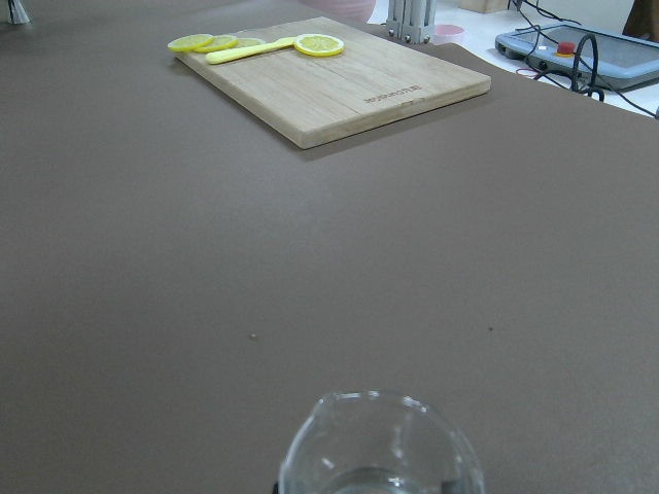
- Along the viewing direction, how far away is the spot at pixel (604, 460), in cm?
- Estimated at 19.7 cm.
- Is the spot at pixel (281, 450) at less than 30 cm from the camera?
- yes
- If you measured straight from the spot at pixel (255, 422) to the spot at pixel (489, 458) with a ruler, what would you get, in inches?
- About 4.0 in.
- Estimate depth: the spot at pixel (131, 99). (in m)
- The camera is 0.511 m from the spot at pixel (131, 99).
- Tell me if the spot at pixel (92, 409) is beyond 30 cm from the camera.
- no
